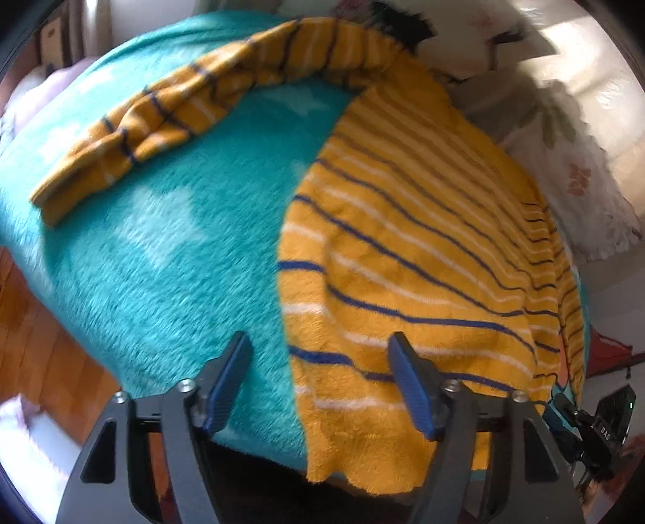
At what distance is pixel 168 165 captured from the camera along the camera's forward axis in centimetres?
12.9

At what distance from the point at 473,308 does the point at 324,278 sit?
11.8cm

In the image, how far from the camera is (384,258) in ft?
0.517

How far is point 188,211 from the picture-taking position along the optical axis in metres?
0.126

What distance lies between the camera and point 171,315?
0.106 meters

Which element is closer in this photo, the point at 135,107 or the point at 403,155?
the point at 135,107

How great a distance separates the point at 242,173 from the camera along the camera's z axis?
0.145m

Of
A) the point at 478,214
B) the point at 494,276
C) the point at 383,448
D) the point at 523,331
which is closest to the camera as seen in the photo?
the point at 383,448

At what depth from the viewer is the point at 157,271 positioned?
0.361 ft

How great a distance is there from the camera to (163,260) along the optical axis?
0.113 m

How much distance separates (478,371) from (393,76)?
0.341 meters

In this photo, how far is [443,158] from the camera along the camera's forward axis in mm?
226

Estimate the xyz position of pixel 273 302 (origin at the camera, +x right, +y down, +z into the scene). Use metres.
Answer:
(-0.024, 0.017, 0.127)

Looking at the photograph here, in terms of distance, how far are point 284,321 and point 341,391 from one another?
0.046 metres

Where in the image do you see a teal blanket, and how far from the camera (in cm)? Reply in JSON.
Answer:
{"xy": [161, 262], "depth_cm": 11.2}

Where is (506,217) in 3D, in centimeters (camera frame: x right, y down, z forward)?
(23.8, -6.6, 24.5)

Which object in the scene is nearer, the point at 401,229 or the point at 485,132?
the point at 401,229

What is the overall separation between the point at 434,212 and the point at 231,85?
196 millimetres
